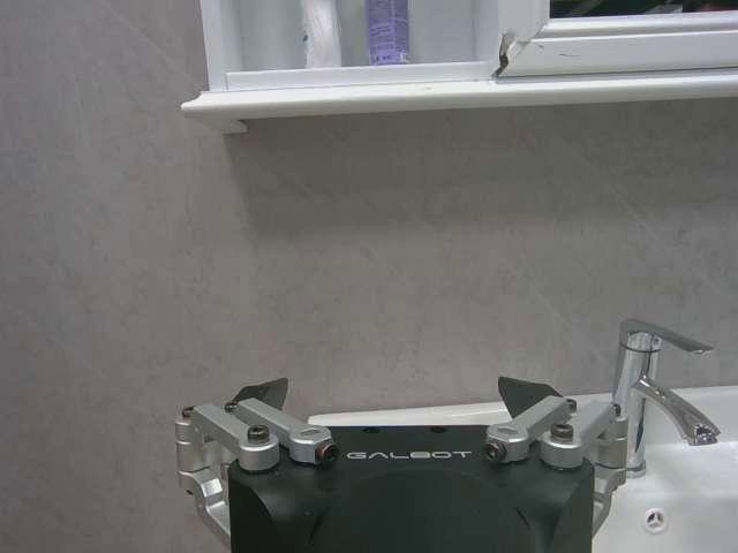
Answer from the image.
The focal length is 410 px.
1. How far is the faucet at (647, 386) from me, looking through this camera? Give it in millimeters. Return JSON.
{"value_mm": 450}
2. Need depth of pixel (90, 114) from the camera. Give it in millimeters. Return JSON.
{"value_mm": 460}
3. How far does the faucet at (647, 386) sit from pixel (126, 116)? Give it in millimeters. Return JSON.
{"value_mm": 674}
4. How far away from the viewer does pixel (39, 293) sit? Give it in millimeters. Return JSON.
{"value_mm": 493}
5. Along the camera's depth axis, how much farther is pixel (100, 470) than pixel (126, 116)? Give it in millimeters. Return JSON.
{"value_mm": 76}
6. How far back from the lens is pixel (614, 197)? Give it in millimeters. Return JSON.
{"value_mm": 504}
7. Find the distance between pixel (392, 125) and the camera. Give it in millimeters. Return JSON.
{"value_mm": 474}
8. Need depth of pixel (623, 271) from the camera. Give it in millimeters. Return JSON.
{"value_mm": 522}
